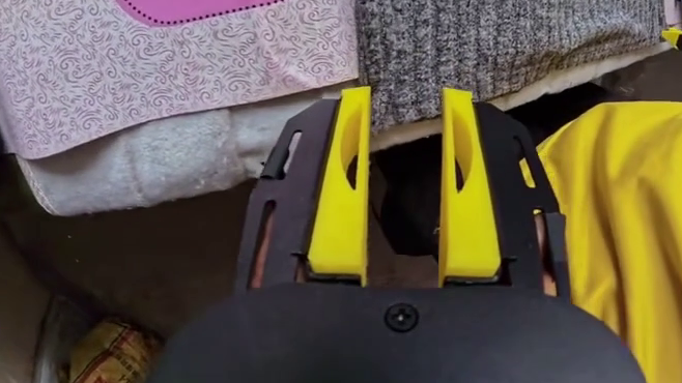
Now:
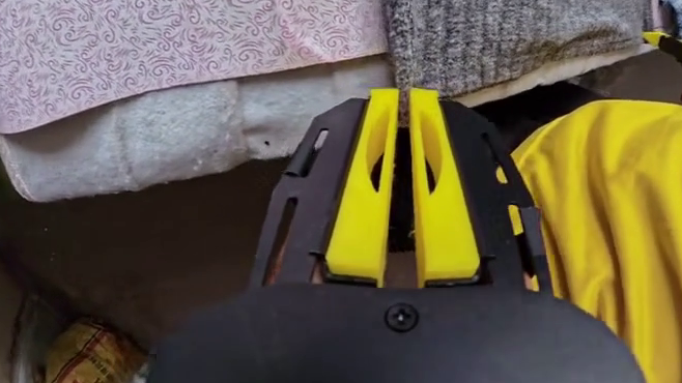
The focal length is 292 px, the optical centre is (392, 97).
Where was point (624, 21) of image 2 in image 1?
[637, 21]
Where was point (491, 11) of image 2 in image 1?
[485, 25]
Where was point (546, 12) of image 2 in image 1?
[546, 22]
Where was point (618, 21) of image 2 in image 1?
[630, 22]
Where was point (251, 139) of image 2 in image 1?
[247, 160]
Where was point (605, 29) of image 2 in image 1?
[617, 32]
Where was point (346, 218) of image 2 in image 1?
moved
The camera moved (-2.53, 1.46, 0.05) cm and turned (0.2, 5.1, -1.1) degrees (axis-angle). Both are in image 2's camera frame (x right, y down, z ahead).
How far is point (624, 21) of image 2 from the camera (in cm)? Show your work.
In image 1: (637, 21)
Lens distortion: too large to triangulate
Depth ≈ 31.2 cm
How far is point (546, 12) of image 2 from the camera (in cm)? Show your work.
In image 1: (546, 22)
Lens distortion: too large to triangulate
Depth ≈ 22.6 cm
